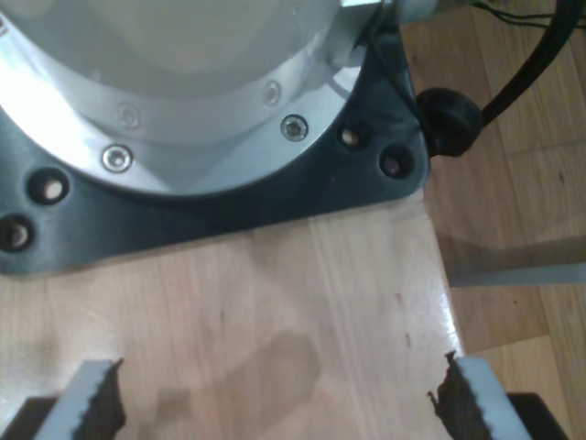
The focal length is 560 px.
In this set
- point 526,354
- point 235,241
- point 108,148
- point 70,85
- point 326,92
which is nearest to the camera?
point 70,85

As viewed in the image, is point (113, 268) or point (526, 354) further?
point (526, 354)

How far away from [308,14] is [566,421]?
113.2 centimetres

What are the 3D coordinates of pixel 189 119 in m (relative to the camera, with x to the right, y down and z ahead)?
(-0.021, -0.021, 0.114)

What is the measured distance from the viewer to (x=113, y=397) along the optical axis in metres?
0.124

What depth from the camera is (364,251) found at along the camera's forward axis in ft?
0.622

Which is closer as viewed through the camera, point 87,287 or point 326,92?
point 326,92

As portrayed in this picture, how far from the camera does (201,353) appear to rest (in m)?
0.178

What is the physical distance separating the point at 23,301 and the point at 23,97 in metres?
0.060

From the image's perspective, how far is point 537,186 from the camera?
1122mm

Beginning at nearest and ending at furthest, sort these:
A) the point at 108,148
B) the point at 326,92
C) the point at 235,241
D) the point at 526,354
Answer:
the point at 326,92 → the point at 108,148 → the point at 235,241 → the point at 526,354

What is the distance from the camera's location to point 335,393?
0.602 feet

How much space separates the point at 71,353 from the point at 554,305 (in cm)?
103.8

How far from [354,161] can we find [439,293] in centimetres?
5.4

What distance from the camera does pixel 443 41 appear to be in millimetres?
1149

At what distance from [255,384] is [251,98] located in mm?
104

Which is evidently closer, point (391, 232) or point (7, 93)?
point (7, 93)

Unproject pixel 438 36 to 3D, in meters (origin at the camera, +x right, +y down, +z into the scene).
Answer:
(0.294, -0.383, 1.148)

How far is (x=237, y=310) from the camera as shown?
181 mm

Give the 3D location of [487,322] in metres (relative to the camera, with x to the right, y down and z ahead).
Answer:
(0.352, 0.178, 1.022)

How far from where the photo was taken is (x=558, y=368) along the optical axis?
1.034 m

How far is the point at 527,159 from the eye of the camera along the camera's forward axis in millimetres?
1127
